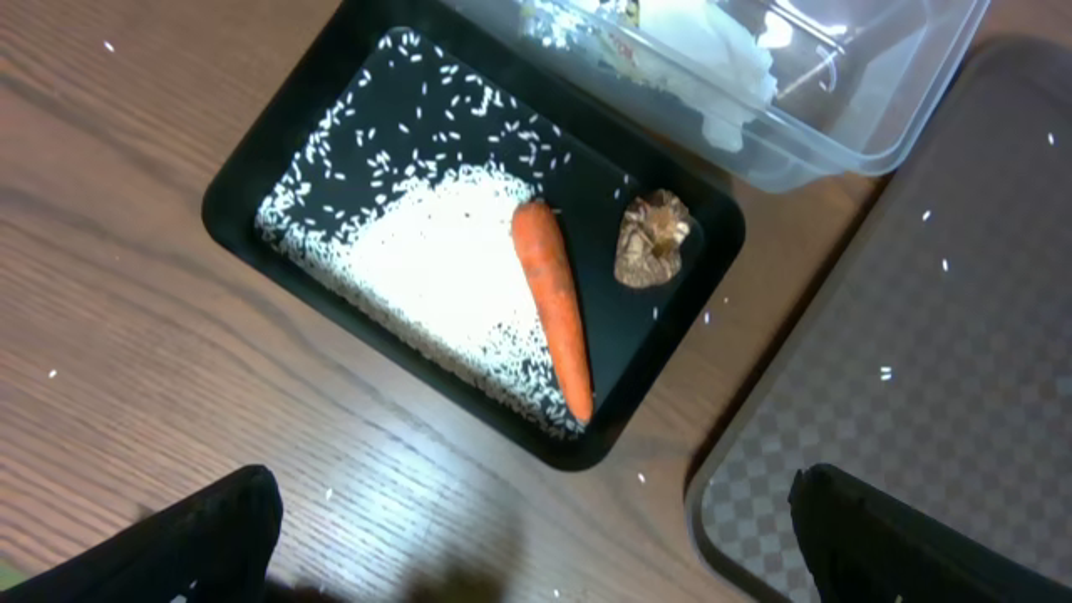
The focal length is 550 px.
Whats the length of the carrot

Around 132 millimetres, longest side.

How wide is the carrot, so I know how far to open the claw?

My estimate is 25 millimetres.

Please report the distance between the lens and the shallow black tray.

About 346 millimetres.

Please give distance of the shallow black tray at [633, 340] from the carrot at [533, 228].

Close to 96 millimetres.

